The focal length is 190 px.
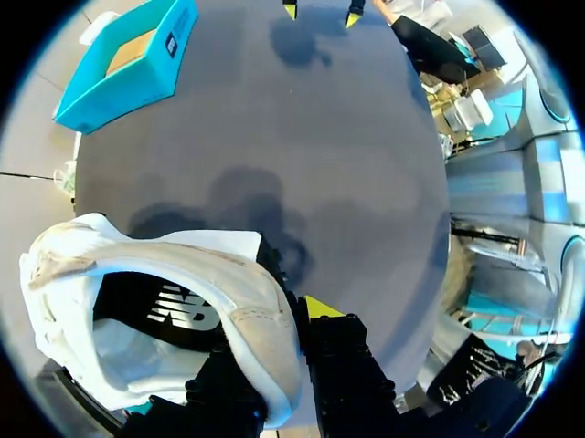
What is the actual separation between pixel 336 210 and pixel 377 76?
0.368 metres

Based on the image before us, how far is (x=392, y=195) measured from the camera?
0.357m

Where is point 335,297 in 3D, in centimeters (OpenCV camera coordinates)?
(8.6, 14.6, 35.2)

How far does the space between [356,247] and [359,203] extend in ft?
0.279

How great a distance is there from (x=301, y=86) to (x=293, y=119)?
3.41 inches

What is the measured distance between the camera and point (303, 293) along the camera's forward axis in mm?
342

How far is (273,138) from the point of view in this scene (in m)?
0.317

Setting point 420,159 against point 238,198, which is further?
point 420,159

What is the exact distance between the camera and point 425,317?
0.401m

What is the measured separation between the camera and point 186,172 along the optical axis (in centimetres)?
29.9

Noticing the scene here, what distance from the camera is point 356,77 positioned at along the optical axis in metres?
0.332

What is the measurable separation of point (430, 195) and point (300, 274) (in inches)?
14.03

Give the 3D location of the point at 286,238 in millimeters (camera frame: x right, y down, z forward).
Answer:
(-8, 26, 331)

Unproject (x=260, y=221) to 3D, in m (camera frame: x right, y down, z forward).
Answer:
(-0.051, -0.003, 0.323)

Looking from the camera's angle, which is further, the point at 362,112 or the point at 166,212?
the point at 362,112

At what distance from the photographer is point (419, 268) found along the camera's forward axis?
381mm

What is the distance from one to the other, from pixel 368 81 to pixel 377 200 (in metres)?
0.289

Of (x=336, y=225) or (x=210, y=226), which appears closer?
(x=210, y=226)

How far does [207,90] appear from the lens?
0.291 metres

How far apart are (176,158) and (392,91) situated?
0.507 meters

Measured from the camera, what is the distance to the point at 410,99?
1.167ft
